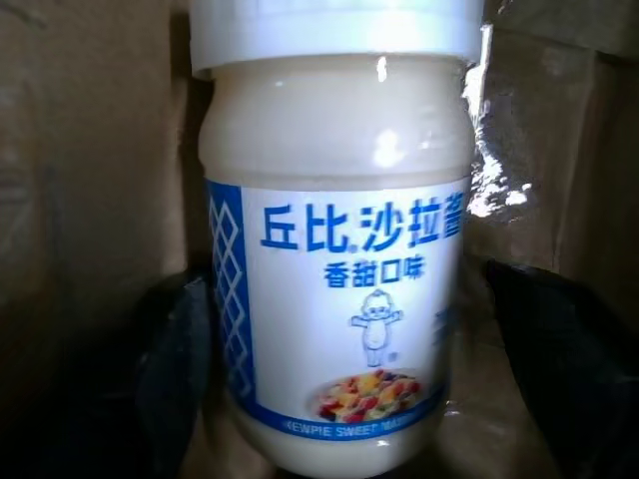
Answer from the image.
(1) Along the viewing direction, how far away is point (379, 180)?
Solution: About 6.2 cm.
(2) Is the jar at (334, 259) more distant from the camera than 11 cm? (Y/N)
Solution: N
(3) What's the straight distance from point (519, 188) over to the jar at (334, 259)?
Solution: Somewhere around 6.8 cm.
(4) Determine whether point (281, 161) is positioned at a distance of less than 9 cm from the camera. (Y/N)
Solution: Y
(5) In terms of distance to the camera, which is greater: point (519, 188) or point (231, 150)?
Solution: I'd go with point (519, 188).
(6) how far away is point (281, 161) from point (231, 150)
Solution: I get 1.0 cm.
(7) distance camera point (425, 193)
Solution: That's 6.6 cm.
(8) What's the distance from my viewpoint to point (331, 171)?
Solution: It's 6.1 cm away.
